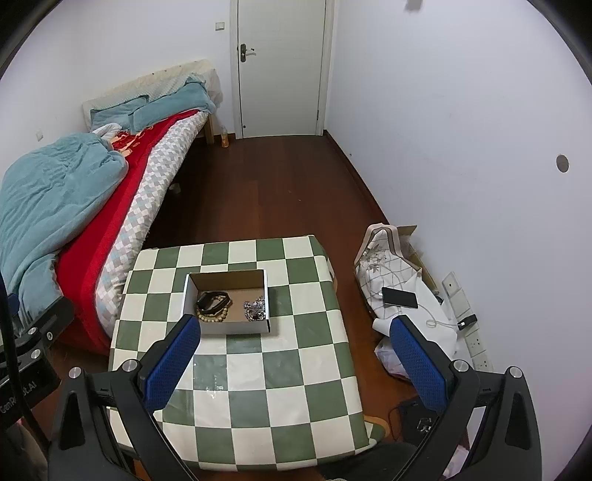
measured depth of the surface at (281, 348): 454 millimetres
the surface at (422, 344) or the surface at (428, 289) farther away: the surface at (428, 289)
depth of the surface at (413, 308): 781 millimetres
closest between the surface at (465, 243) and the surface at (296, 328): the surface at (296, 328)
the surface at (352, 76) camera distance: 1342 millimetres
